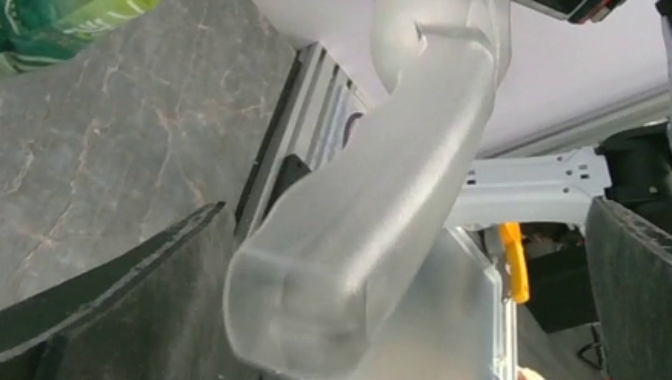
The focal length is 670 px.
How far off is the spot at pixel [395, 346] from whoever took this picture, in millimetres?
815
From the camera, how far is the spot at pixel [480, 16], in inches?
7.6
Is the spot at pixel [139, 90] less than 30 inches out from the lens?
yep
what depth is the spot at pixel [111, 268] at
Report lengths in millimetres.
106
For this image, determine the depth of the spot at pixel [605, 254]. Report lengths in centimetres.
12.2
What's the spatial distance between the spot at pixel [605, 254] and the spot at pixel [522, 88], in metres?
0.807
